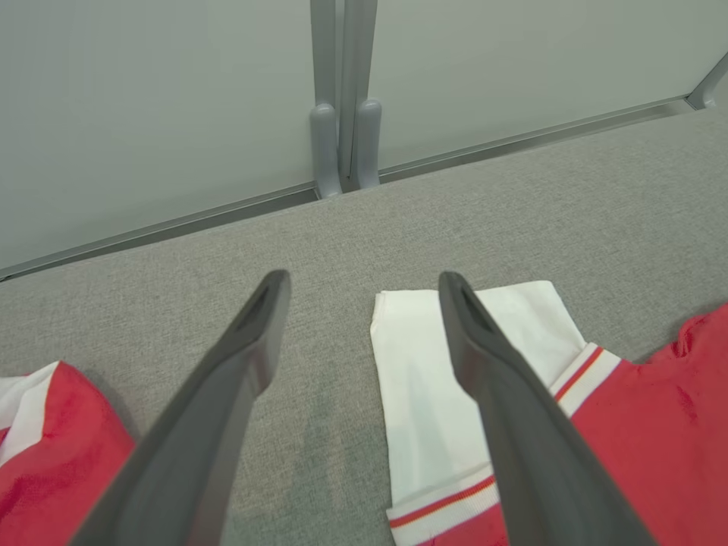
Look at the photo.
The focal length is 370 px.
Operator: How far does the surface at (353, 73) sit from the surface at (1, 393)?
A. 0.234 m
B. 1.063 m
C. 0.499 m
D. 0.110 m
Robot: C. 0.499 m
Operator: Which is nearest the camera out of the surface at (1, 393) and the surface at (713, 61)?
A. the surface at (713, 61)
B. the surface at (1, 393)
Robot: B. the surface at (1, 393)
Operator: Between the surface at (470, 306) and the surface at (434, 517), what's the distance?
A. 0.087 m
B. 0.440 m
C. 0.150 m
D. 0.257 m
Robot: C. 0.150 m
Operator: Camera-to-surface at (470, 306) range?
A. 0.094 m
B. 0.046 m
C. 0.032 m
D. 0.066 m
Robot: A. 0.094 m
